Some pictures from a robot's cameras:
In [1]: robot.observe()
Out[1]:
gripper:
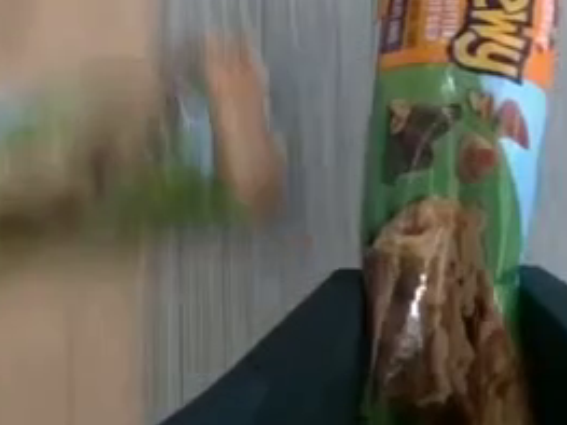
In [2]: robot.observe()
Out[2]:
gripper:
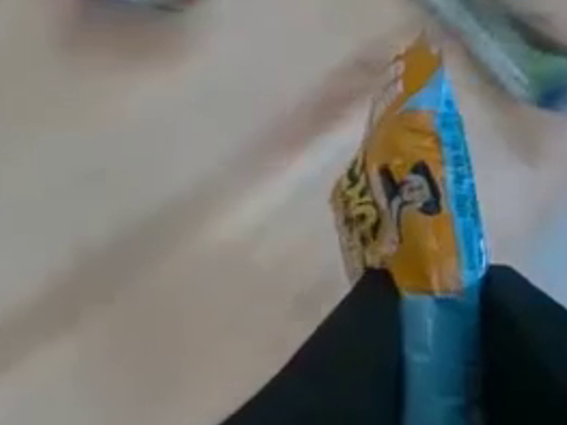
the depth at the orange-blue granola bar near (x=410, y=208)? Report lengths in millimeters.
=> 101
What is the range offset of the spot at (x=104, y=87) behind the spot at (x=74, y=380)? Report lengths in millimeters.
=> 41
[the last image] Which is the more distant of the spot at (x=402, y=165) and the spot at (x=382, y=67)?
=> spot at (x=382, y=67)
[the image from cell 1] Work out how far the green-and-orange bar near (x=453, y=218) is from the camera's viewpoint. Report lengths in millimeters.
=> 91
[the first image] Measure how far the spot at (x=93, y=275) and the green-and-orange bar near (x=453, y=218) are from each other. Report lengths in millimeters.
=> 86
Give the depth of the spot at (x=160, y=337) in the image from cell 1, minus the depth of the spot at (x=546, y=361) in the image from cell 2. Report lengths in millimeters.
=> 72
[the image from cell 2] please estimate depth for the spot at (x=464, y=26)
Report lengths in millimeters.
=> 239
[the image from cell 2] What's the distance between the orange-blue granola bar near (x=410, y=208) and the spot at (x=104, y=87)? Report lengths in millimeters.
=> 125
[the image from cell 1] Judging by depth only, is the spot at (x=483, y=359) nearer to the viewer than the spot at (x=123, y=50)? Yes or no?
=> Yes
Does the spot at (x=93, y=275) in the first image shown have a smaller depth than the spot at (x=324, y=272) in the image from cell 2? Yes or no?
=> Yes
